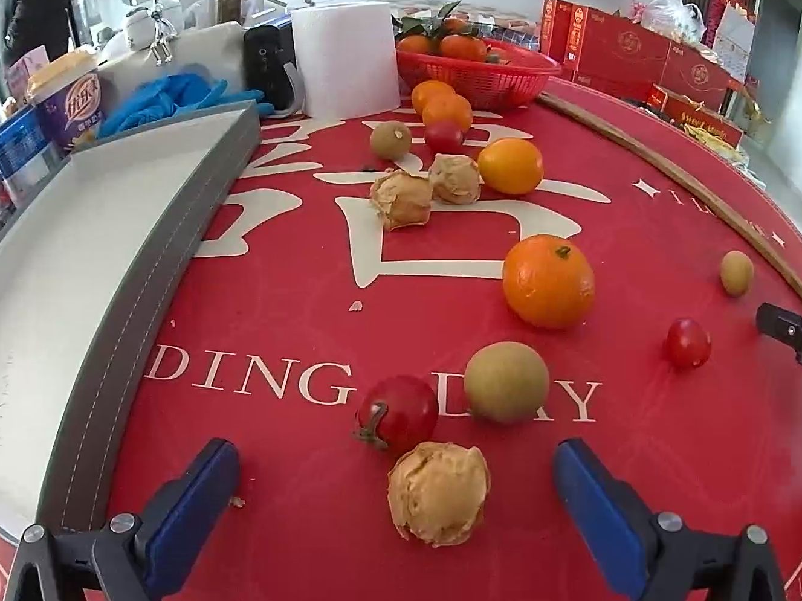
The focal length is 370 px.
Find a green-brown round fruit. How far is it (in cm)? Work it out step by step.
Position in the image: (505, 382)
Opposite edges: (506, 341), (506, 423)
Size in pixels = 423 - 341 = 82 px
True size ≈ 2.5 cm
Distance = focal length · true size / size in pixels = 370 · 2.5 / 82 = 11.3 cm
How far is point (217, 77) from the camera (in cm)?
24.2
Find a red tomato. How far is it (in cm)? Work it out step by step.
Position in the image: (398, 413)
Opposite edges: (365, 431), (434, 393)
Size in pixels = √((434 - 365)² + (431 - 393)²) = 79 px
True size ≈ 2.3 cm
Distance = focal length · true size / size in pixels = 370 · 2.3 / 79 = 10.8 cm
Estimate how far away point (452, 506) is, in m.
0.086
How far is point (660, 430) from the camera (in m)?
0.114
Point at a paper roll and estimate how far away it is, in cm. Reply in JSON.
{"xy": [344, 58], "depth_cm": 22.0}
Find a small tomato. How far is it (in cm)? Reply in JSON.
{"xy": [688, 343], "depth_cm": 11.9}
